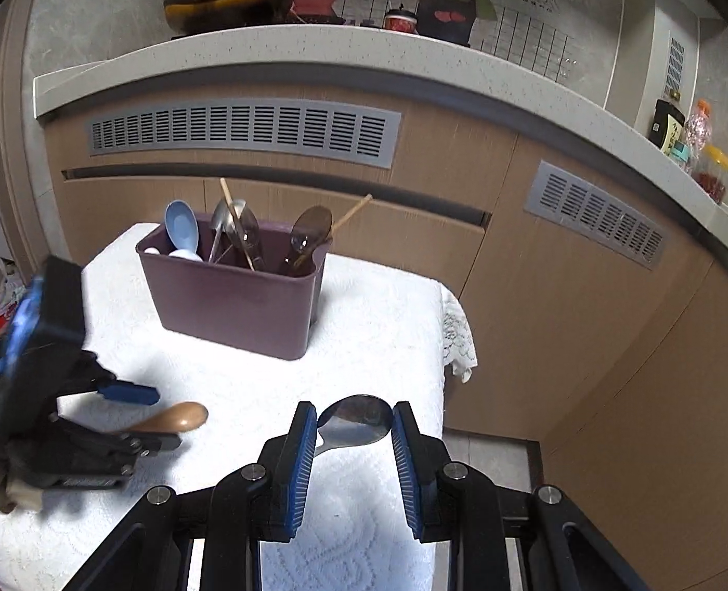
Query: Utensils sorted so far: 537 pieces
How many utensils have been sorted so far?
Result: So far, 537 pieces have been sorted.
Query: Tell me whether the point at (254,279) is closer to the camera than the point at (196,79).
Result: Yes.
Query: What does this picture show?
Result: Black grippers are working over a table with a white cloth, where there are spoons and a purple container of utensils, with kitchen cabinets behind.
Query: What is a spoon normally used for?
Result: It is normally used for eating, stirring or serving food.
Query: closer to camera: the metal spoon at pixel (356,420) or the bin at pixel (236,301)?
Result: The metal spoon.
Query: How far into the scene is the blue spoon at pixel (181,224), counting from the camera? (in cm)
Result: Roughly 30.2 cm.
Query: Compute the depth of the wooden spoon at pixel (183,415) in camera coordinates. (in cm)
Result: Roughly 22.8 cm.
